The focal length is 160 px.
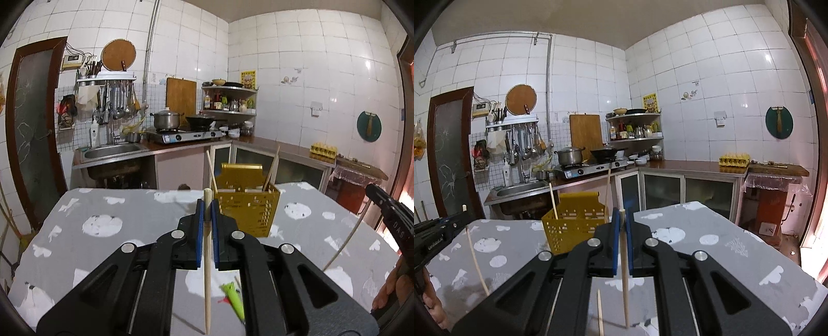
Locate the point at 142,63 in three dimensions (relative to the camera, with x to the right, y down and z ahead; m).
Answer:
(-0.665, -1.059, 1.329)

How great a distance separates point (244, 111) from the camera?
1966mm

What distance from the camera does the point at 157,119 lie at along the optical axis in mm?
1334

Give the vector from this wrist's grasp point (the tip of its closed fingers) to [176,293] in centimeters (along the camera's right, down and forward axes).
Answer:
(-5.2, 18.7, 7.6)

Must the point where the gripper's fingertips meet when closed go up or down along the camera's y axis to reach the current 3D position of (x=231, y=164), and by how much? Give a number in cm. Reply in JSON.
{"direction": "up", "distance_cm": 3.4}

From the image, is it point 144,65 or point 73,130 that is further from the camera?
point 144,65

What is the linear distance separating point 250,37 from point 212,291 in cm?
269.6

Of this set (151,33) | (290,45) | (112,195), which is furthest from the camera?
(290,45)

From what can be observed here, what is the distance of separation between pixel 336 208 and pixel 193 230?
636 millimetres

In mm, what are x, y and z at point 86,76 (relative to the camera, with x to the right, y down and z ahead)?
(-1037, -762, 926)

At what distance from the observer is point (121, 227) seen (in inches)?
13.77

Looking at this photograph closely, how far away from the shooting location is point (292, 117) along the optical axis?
5.566ft

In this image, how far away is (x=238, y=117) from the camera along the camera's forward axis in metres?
2.166

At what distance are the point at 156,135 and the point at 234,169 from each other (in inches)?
42.82

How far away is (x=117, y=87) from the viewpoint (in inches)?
47.20

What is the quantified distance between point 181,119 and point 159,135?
61.1 cm

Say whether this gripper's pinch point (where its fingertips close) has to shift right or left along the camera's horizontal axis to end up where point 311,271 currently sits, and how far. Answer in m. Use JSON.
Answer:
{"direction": "right", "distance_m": 0.042}

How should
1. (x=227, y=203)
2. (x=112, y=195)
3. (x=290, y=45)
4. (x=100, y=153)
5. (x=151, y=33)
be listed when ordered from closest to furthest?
(x=227, y=203) → (x=112, y=195) → (x=100, y=153) → (x=151, y=33) → (x=290, y=45)

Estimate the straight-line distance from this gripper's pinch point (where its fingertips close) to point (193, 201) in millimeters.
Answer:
384

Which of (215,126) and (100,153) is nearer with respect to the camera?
(100,153)

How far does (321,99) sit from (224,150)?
131.0cm

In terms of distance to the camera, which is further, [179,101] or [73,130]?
[179,101]

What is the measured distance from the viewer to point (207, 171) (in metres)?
1.619

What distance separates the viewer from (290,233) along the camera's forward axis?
36.2 cm

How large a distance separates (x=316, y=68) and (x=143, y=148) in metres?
2.047

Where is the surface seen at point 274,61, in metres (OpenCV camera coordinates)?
(0.886, -1.358, 1.647)

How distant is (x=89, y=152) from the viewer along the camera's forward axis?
102.0 cm
